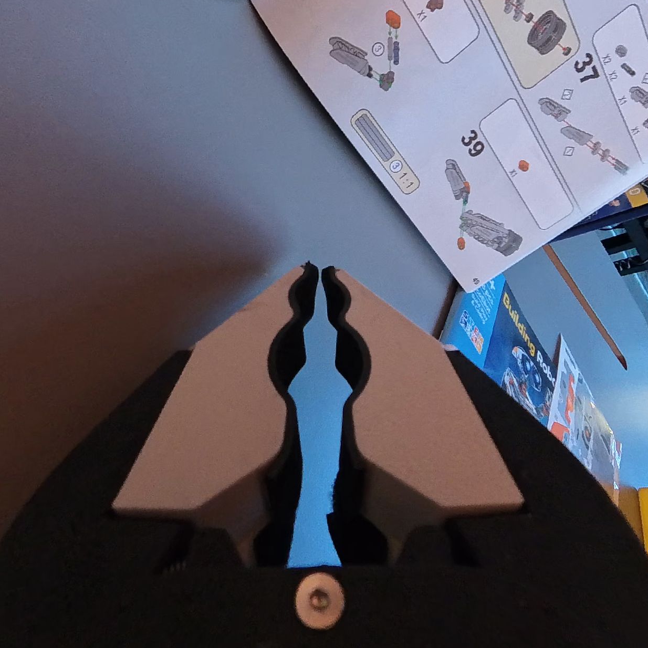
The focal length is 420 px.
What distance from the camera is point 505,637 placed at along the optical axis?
0.049 m

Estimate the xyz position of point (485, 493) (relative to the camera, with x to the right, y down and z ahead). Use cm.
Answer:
(2.5, 2.6, 6.7)

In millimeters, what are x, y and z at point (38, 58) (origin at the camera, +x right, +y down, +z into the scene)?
(-77, -72, 112)

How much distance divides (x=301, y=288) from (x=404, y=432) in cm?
5.7

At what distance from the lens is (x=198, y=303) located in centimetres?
13.0

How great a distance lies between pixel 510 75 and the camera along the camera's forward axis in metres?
0.177

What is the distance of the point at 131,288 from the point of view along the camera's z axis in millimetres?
117

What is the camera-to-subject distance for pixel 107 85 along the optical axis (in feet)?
0.406

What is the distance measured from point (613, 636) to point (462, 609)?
19 mm

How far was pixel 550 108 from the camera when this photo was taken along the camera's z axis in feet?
0.610

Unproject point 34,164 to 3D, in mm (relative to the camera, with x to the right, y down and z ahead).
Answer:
(-73, -41, 106)

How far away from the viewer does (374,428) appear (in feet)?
0.256

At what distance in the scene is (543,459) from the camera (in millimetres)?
72

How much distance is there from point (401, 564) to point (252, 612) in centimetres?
2.0

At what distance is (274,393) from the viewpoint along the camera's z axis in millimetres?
85
